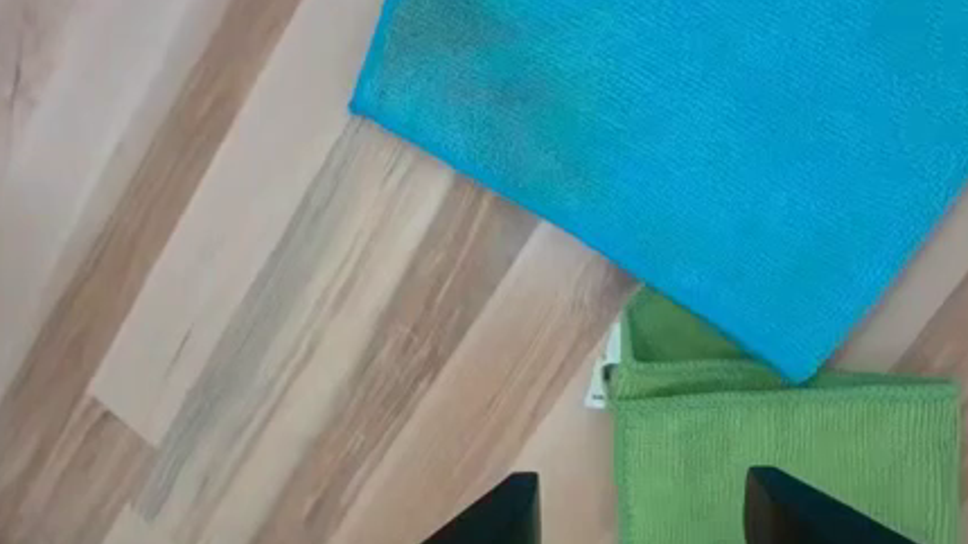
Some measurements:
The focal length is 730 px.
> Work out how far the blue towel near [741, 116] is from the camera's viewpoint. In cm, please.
24.7 cm
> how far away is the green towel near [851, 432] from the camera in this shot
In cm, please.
23.8 cm
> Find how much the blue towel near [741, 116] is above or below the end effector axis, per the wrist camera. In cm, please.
5.4 cm up
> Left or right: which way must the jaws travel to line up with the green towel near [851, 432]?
right
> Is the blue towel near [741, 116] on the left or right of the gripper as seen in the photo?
right
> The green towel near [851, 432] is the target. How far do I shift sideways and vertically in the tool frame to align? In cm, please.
8.1 cm right, then 4.3 cm down
